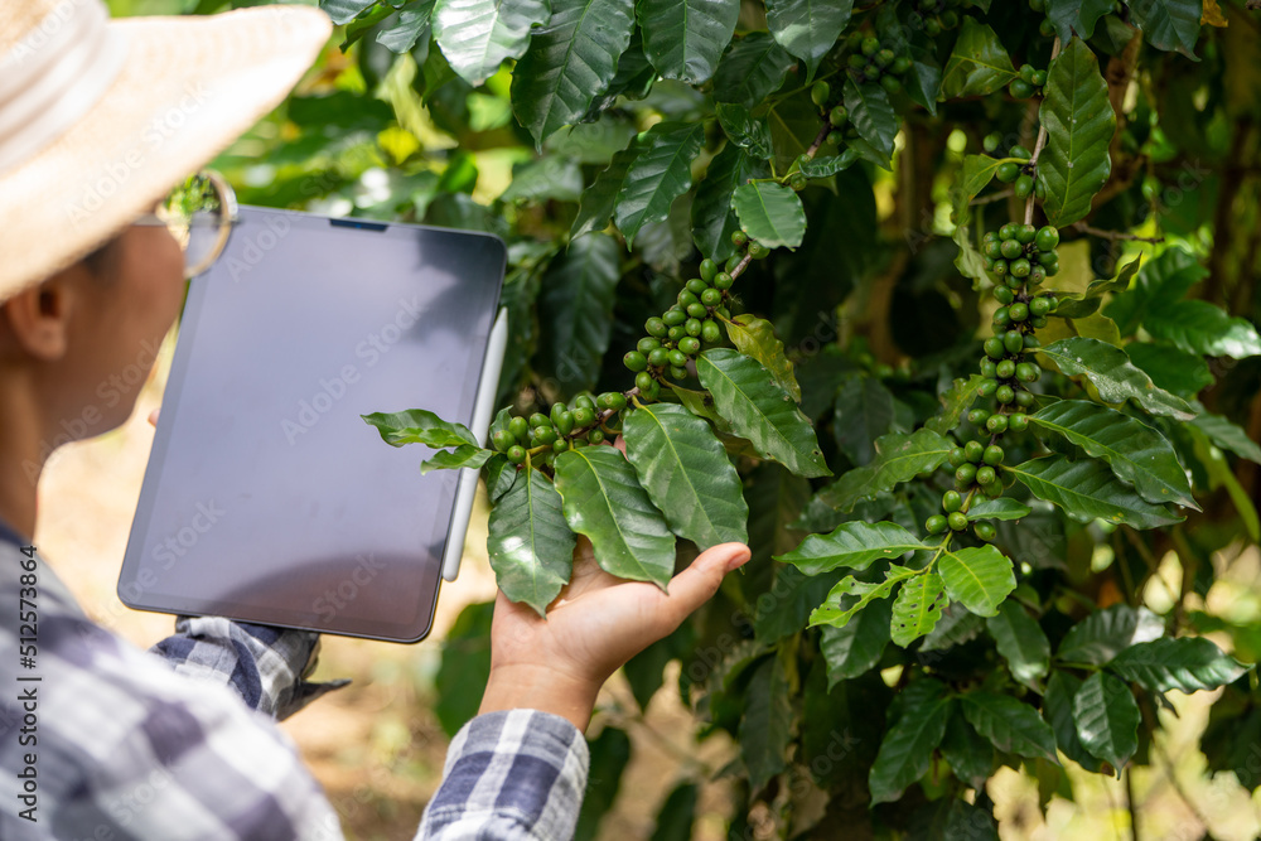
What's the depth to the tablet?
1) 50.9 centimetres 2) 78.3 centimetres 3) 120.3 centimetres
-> 2)
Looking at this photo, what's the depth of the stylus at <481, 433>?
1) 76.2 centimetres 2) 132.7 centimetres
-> 1)
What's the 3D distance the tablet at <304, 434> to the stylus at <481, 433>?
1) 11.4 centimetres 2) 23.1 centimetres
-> 1)
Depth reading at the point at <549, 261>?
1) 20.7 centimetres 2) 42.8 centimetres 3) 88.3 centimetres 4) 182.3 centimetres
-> 3)
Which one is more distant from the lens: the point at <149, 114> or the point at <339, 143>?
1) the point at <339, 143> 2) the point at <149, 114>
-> 1)
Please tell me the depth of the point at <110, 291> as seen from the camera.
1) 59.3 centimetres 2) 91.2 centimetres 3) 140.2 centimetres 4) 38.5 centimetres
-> 1)
